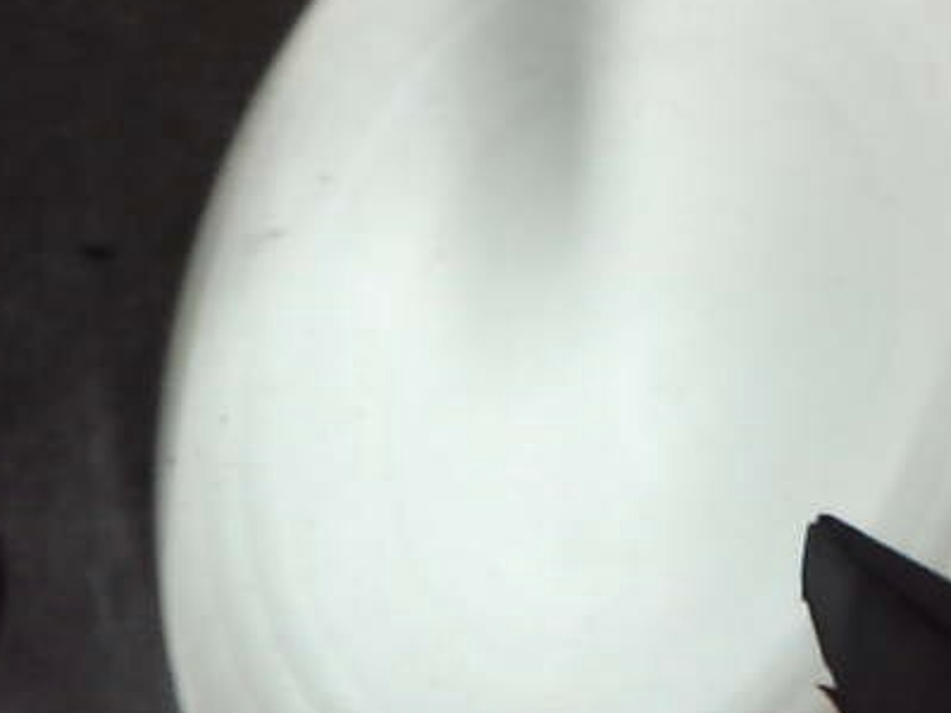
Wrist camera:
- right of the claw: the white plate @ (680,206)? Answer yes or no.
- Yes.
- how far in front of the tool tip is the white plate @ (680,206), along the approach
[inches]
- Approximately 3 in.
